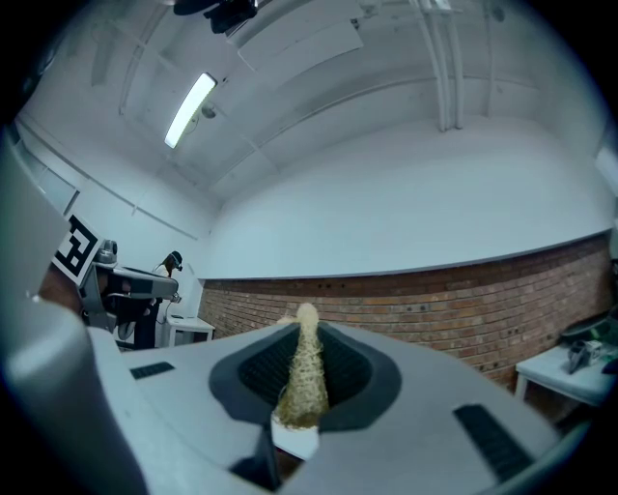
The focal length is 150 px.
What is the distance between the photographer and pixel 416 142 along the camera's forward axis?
1.030 m

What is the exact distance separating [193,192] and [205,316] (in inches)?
91.26

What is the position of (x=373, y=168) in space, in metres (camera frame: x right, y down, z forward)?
(0.582, -0.753, 1.172)

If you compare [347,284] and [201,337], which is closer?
[347,284]

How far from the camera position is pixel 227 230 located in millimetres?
2133

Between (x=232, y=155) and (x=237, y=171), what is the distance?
0.283 meters

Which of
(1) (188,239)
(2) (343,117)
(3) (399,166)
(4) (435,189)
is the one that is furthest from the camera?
(1) (188,239)

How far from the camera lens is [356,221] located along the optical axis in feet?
3.454

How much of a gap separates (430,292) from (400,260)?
294 millimetres

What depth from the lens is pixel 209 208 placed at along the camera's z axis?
8.521 feet

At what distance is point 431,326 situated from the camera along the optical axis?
0.665 meters

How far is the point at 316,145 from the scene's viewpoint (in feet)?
5.535

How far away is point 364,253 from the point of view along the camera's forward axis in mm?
931

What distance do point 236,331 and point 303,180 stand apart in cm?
188.6

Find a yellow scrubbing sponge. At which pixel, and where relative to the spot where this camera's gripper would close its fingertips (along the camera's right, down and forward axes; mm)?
[305, 373], offset (4, 34, -20)

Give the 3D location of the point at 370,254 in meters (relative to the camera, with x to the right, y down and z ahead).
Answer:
(0.395, 0.024, 0.907)

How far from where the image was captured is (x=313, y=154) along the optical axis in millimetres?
1771

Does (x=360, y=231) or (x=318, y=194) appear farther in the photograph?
(x=318, y=194)
